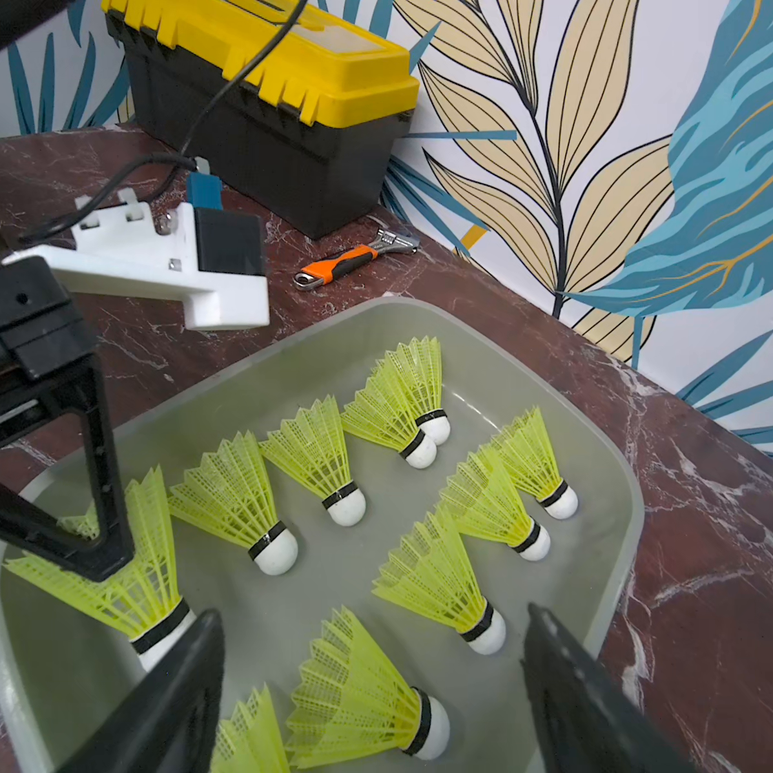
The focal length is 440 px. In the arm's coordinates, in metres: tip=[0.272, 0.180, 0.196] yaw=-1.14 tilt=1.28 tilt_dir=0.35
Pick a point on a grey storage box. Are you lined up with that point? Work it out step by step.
Grey storage box: at (633, 516)
Spot straight below the gripper: (289, 757)
Error right in the image ≈ 0.207 m
Error up in the image ≈ 0.120 m
Image right, in the arm's axes = (cos(yaw), sin(yaw)) = (cos(-1.14), sin(-1.14)) = (0.418, -0.909)
Image up, in the arm's axes = (-sin(yaw), cos(yaw)) = (0.909, 0.418)
Move = error right × image right + error up × image up = 0.207 × (0.418, -0.909) + 0.120 × (0.909, 0.418) = (0.196, -0.138) m
Goal = tip + move = (0.272, 0.180) + (0.196, -0.138) = (0.468, 0.042) m
Distance to move = √(0.196² + (-0.138)²) = 0.240 m
Lined up (within 0.02 m)? 0.240 ≥ 0.02, so no
